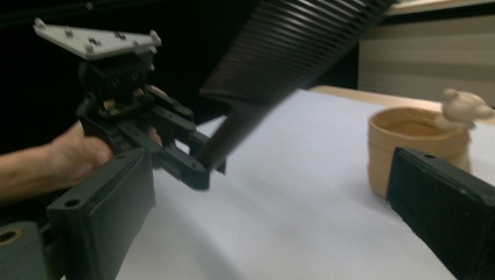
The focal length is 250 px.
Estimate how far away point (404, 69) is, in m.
1.45
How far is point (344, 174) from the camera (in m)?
0.30
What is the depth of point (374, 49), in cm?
154.7
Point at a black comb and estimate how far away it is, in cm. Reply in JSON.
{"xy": [257, 65], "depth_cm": 11.7}
